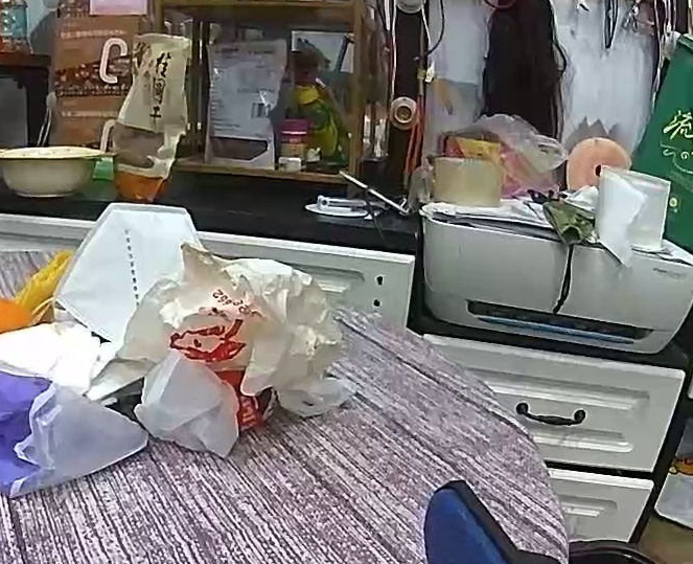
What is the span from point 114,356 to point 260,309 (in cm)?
9.2

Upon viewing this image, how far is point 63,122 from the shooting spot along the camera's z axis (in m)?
1.161

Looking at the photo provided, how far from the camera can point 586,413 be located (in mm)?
922

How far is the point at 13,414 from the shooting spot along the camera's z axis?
29.0 cm

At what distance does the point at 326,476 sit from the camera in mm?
360

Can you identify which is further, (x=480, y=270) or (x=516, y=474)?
(x=480, y=270)

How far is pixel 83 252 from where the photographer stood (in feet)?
1.178

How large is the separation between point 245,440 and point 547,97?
989 mm

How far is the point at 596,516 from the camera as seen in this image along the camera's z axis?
948 mm

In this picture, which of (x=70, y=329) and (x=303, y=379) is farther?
(x=303, y=379)

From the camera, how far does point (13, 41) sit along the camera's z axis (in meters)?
1.124

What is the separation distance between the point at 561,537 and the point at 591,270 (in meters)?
0.558

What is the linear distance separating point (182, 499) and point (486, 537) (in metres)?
0.255

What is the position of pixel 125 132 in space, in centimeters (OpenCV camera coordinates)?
(-34.5, -24.4, 96.8)

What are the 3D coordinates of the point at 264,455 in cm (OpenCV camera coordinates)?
(-4.6, 10.3, 37.2)

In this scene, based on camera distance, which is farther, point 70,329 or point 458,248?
point 458,248

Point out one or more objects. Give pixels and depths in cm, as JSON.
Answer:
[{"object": "tan paper bag", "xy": [154, 98], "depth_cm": 92.7}, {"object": "crumpled white plastic bag", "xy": [228, 328], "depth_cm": 33.6}]

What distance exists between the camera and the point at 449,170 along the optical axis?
920mm
